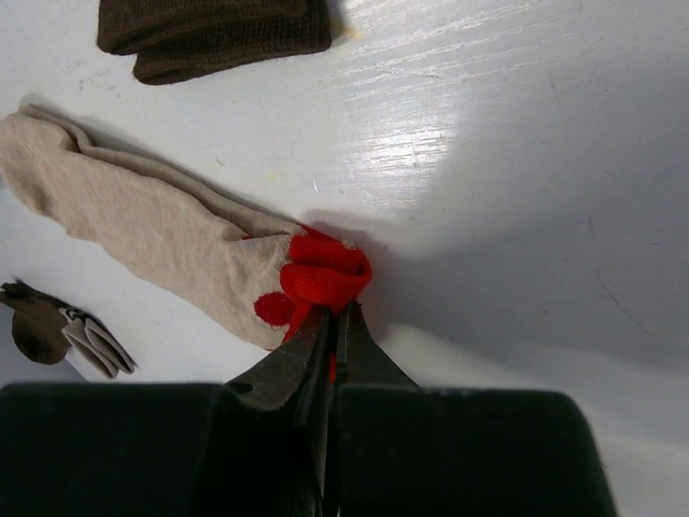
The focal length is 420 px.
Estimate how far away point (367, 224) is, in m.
0.132
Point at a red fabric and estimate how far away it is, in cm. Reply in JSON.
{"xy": [326, 274], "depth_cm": 13.3}
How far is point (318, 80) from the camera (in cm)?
10.9
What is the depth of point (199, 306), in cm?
19.9
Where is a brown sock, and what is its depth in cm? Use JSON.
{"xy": [185, 40], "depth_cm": 11.0}
